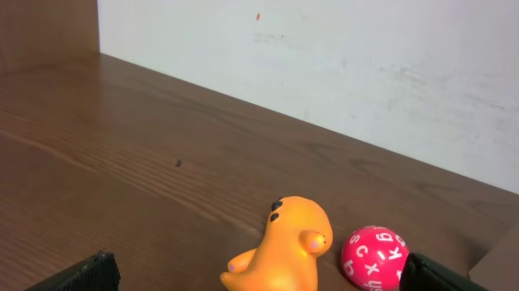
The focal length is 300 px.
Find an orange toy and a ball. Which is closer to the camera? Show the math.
Orange toy: pixel (272, 277), depth ≈ 22.1 cm
Ball: pixel (374, 254), depth ≈ 28.1 cm
Compare the depths: 22.1 < 28.1
Closer: orange toy
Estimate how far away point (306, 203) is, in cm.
29.9
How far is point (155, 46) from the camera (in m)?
0.636
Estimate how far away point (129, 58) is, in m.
0.668
